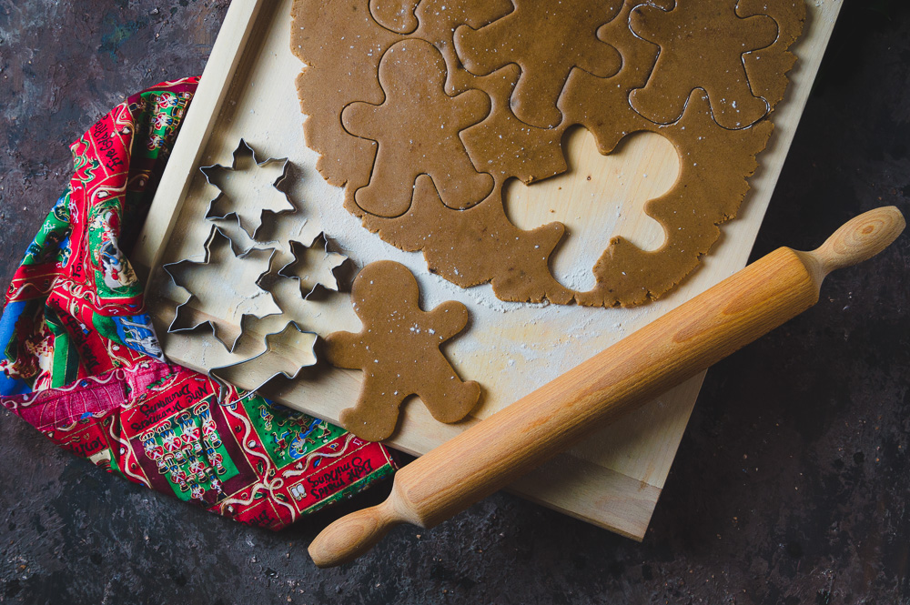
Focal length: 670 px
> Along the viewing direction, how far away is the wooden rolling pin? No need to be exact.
Its depth is about 16 inches.
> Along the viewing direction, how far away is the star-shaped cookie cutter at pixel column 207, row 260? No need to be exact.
Its depth is about 18 inches.
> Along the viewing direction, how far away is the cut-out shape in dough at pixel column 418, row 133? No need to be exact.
Its depth is about 18 inches.
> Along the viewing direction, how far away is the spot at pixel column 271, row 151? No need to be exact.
Its depth is about 18 inches.
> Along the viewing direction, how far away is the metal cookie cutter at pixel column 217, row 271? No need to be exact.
Its depth is about 18 inches.
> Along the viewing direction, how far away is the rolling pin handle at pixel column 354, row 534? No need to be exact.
Its depth is about 16 inches.
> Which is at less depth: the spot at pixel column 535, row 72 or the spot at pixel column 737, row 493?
The spot at pixel column 535, row 72 is nearer.
